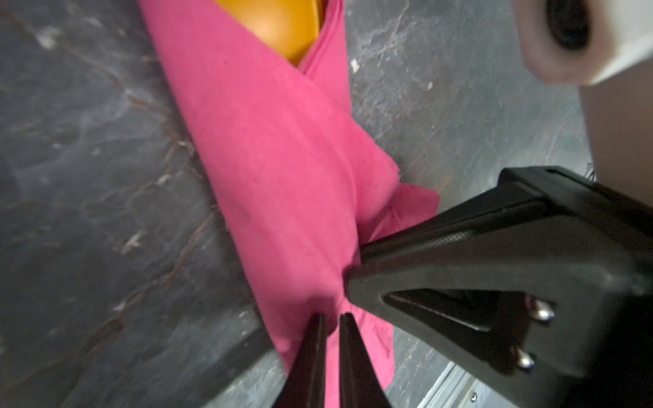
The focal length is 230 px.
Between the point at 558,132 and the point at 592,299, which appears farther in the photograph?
the point at 558,132

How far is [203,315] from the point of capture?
0.079 metres

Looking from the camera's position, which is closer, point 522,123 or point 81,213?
point 81,213

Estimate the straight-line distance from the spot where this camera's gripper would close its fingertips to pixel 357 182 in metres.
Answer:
0.058

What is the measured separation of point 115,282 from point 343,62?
3.82 inches

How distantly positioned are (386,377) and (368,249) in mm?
92

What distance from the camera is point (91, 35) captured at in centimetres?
5.4

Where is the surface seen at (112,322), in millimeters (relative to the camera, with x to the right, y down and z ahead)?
(-63, 34, 66)

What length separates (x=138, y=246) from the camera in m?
0.066

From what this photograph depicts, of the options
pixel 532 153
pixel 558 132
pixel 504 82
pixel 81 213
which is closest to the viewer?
pixel 81 213

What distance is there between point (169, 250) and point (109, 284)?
0.016m

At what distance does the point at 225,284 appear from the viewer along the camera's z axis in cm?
8.2

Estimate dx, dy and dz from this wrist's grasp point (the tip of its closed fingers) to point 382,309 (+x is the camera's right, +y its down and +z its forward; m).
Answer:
(0.023, -0.007, 0.002)

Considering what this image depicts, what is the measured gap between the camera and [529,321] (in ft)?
0.239

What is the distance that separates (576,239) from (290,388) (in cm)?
8.7

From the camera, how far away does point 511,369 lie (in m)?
0.081

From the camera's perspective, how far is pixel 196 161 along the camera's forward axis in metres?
0.070

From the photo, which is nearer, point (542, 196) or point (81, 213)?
point (81, 213)

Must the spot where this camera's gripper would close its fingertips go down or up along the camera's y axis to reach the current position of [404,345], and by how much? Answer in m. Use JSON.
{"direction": "down", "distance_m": 0.043}

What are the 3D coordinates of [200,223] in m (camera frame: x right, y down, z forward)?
(-0.042, 0.008, 0.074)

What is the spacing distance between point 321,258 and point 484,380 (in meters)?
0.076

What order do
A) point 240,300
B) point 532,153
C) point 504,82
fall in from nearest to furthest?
point 240,300 → point 504,82 → point 532,153

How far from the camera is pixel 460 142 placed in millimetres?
152

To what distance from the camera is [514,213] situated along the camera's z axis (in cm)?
8.6

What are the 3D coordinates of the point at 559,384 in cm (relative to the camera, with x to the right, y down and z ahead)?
(7.4, 5.7, 7.4)

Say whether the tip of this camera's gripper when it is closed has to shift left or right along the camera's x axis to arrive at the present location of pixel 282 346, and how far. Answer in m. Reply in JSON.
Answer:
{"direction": "left", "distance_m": 0.019}

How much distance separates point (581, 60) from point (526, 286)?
0.060 meters
